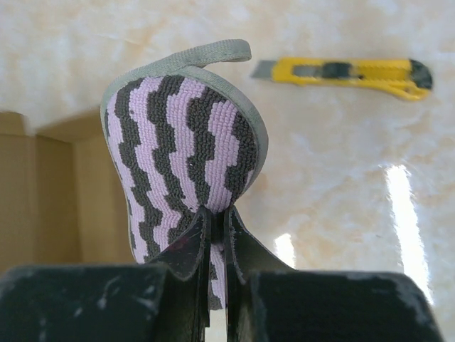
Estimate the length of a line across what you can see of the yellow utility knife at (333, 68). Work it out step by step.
True size ≈ 13.5 cm
Opposite edges: (269, 60), (431, 82)
Apparent size = sqrt((431 - 269)^2 + (82 - 60)^2) = 163 px
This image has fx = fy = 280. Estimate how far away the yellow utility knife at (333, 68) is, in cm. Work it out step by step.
Depth = focal length * true size / apparent size = 280 * 13.5 / 163 = 23.2 cm
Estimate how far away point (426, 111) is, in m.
0.23
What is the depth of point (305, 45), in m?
0.26
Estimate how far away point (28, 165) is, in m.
0.28
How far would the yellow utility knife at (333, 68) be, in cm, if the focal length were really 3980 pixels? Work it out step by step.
Depth = focal length * true size / apparent size = 3980 * 13.5 / 163 = 329.6 cm
